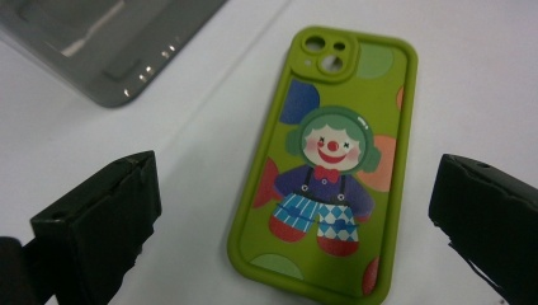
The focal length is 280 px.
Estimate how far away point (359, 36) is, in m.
0.17
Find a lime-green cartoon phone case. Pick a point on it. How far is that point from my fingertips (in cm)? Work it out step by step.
Where the fingertips would meet: pixel (292, 171), depth ≈ 11.4 cm
Lime-green cartoon phone case: pixel (312, 239), depth ≈ 12.8 cm
Forward = object depth − fingertip depth = 12.8 − 11.4 = 1.4 cm
Right of the fingertips ≈ 1.1 cm
Down from the fingertips ≈ 3.3 cm
Straight-line distance = √(forward² + right² + down²) = √(1.4² + 1.1² + 3.3²) = 3.7 cm
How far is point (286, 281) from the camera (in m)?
0.12
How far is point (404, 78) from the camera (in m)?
0.16
